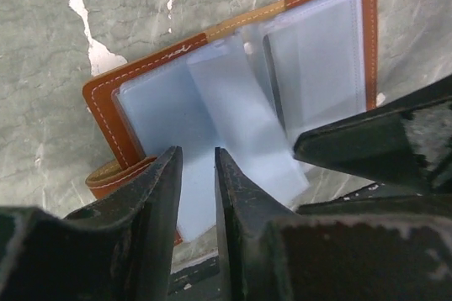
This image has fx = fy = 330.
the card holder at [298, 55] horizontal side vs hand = right
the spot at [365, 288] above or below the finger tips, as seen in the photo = below
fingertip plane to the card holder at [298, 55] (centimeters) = 6
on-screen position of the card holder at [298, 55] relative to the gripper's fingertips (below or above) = above
